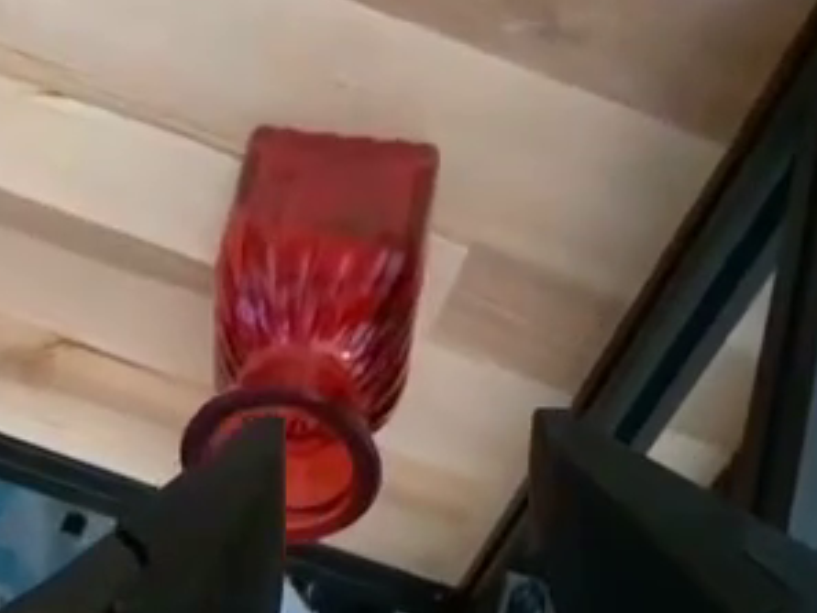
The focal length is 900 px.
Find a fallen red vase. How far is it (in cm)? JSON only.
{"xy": [320, 317], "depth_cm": 18.8}
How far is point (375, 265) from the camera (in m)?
0.195
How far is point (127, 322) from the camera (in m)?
0.288
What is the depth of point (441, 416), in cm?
29.3
